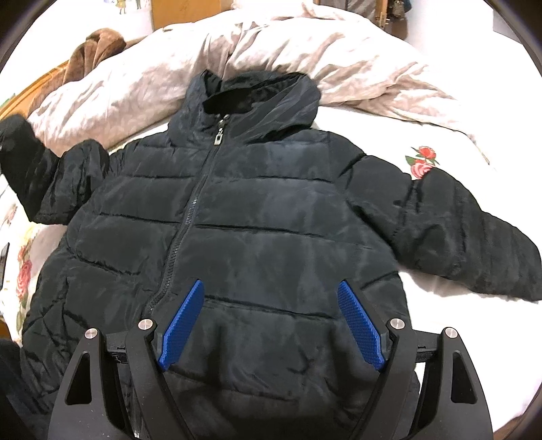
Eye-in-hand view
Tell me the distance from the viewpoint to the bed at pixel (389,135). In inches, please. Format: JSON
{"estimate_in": 14.5}
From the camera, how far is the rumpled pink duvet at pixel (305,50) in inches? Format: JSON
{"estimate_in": 13.5}
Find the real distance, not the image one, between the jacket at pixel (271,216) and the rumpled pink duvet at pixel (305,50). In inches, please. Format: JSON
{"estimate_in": 16.4}
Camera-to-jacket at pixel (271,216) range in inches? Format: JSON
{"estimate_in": 8.7}
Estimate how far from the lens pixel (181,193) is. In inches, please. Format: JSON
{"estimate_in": 9.7}
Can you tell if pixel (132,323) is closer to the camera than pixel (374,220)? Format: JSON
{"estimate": true}
